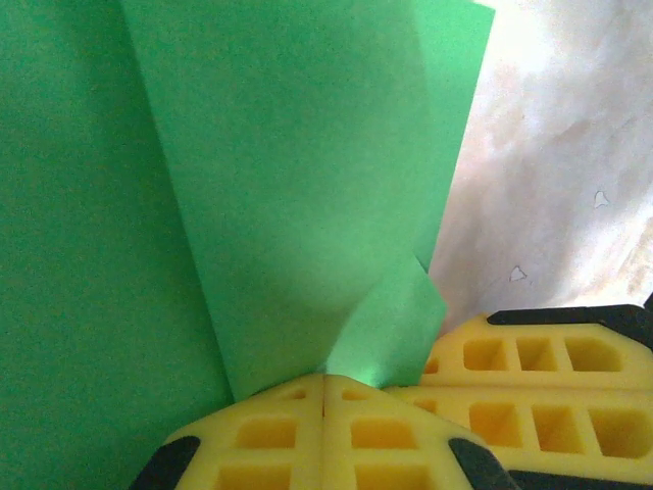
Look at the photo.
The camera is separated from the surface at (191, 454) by 6.0 cm.
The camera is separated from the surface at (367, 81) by 6.9 cm.
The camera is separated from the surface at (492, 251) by 11.8 cm.
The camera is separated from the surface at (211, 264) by 6.5 cm.
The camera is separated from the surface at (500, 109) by 9.5 cm.
